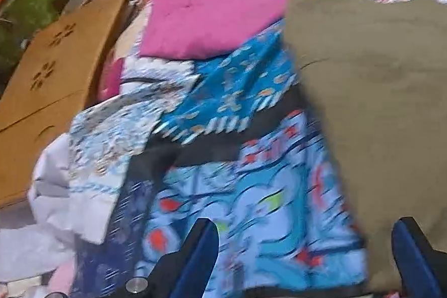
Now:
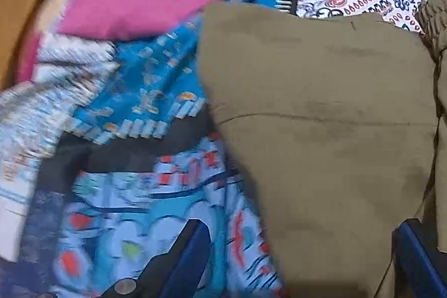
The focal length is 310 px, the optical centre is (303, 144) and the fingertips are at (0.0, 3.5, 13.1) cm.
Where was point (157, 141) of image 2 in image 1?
[241, 134]
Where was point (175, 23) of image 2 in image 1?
[246, 39]
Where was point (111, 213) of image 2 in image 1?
[199, 198]
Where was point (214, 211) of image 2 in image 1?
[296, 170]
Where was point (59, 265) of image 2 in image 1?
[147, 243]
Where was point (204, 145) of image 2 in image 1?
[285, 123]
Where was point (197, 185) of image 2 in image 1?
[280, 156]
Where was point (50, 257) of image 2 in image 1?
[138, 236]
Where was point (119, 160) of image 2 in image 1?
[204, 155]
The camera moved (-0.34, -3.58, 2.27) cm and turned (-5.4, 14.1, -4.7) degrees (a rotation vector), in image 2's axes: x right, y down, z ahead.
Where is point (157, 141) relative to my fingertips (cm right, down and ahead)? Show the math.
Match in image 1: (241, 134)
Lens distortion: noticeable, but triangulation still works here
With the camera's turn undone = (241, 134) rotated by (5.4, -14.1, 4.7) degrees = (157, 93)
Parallax in y = 93 - 141 = -48 px
Pixels from centre = 93 - 144 = -51 px
Depth = (focal length · move down - pixels from centre · move ahead) / parallax = (310 · (-3.58) - (-51) · 2.27) / (-48) = (-1109.8 - (-115.77)) / (-48) = -994.03 / (-48) = 20.7 cm
Right of the camera ≈ -10.6 cm
Down from the camera ≈ -0.2 cm
Offset = (right, down, depth) - fingertips = (-10.6, -0.2, 20.7) - (0.0, 3.5, 13.1) = (-10.6, -3.7, 7.6) cm
Between the fingers? no
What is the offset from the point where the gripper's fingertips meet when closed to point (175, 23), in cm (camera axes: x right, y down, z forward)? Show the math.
Match in image 1: (246, 39)
Lens distortion: too large to triangulate
Depth by eye ≈ 26.4 cm
Right of the camera ≈ -12.3 cm
Down from the camera ≈ -11.6 cm
Offset = (right, down, depth) - fingertips = (-12.3, -11.6, 26.4) - (0.0, 3.5, 13.1) = (-12.3, -15.1, 13.3) cm
Between the fingers? no
